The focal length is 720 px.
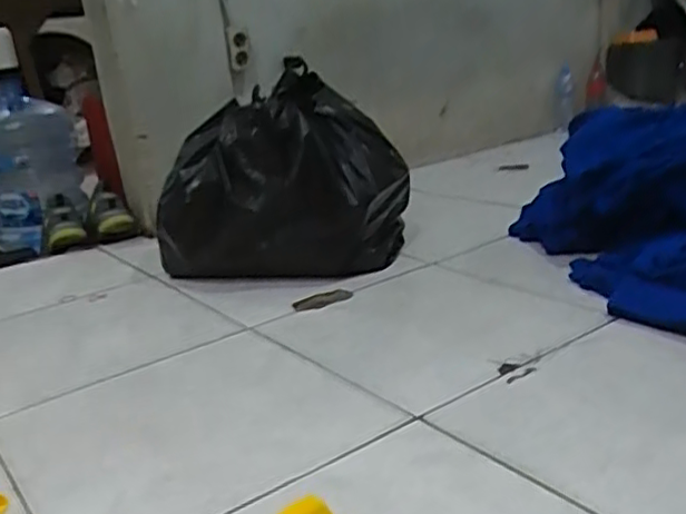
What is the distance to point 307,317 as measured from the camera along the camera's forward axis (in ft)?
3.780

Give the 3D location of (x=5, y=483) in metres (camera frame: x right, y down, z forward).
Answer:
(-0.369, 0.247, 0.781)

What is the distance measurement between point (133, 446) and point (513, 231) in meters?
0.944

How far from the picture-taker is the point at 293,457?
0.774m

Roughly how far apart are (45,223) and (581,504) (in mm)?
1393

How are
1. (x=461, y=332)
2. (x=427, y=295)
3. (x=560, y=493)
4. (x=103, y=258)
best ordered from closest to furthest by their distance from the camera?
(x=560, y=493) < (x=461, y=332) < (x=427, y=295) < (x=103, y=258)

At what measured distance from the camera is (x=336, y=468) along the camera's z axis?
2.489 ft

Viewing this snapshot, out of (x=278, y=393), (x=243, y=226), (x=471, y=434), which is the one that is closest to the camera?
(x=471, y=434)

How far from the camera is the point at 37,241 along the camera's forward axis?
175.4 centimetres

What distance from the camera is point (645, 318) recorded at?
3.415ft

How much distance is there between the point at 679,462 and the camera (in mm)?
706

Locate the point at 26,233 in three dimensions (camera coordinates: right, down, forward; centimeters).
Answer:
(-77.9, -5.9, 176.0)

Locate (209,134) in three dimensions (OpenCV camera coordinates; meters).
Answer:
(-0.264, -0.244, 1.420)

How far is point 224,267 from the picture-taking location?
134.4 cm

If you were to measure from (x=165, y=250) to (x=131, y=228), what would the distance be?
0.336m

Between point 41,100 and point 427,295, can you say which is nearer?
point 427,295

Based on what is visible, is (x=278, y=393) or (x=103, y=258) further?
(x=103, y=258)

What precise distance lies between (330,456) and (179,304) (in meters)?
0.557

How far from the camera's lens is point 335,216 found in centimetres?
133.3

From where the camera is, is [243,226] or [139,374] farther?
[243,226]

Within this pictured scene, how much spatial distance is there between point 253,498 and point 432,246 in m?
1.073

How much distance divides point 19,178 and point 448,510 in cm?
145.6

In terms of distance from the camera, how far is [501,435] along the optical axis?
790 millimetres
